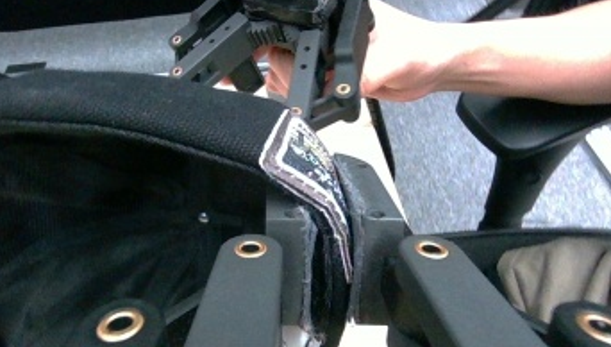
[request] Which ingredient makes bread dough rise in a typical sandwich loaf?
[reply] Yeast
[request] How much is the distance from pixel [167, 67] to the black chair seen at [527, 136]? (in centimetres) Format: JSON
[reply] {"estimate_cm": 107.4}
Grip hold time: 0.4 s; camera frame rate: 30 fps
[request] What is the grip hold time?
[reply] The grip hold time is 0.4 s.
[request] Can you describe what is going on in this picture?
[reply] A gripper in the foreground is pinching the edge of a dark fabric item that has a light-bordered patch on it. Behind it, a person's hand is by a second black mechanical gripper, with grey carpet visible beyond.
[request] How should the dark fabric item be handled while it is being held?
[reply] Grip its edge firmly but move it gently, so the fabric doesn't get pulled or torn.
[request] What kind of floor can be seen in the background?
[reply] The floor is covered in speckled grey carpet.
